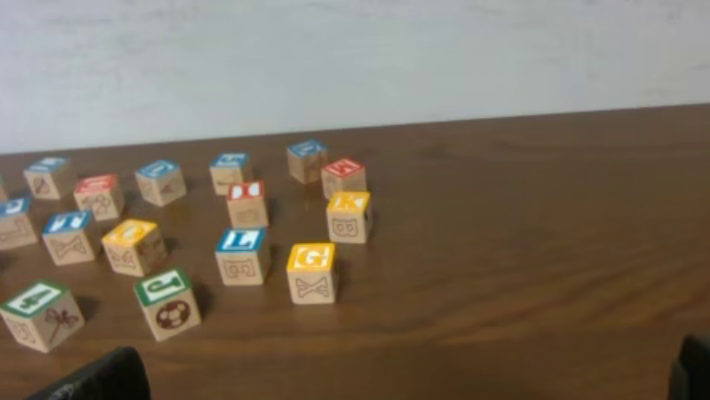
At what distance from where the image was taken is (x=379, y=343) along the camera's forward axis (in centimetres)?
32.4

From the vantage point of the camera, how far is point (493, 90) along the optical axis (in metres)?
0.600

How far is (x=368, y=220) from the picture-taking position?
0.418 meters

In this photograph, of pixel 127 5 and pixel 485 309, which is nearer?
pixel 485 309

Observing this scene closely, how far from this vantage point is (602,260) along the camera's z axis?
0.369 metres

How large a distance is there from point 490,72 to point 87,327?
468mm

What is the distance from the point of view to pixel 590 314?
0.324m

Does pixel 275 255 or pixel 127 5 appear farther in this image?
pixel 127 5

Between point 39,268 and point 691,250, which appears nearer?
point 691,250

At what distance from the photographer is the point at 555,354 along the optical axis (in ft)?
0.982

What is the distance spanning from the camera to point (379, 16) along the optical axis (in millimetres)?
560

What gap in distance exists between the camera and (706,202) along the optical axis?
0.420 metres

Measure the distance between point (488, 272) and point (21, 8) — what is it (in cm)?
53.2

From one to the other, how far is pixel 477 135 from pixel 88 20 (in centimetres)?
42.8

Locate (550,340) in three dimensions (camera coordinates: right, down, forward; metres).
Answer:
(0.121, 0.086, 0.310)

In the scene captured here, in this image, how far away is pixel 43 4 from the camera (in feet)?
1.816

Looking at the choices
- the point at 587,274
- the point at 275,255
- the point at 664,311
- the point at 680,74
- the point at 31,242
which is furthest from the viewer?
the point at 680,74

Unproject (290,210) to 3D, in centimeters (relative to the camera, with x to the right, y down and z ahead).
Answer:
(-5.6, 0.9, 46.9)

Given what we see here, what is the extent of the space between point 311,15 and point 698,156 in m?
0.426

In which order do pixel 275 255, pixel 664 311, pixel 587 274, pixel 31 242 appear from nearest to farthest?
pixel 664 311
pixel 587 274
pixel 275 255
pixel 31 242

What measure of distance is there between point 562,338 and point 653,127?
36.4cm

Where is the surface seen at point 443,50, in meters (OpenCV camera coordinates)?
(0.101, -0.168, 0.578)

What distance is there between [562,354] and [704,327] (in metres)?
0.096
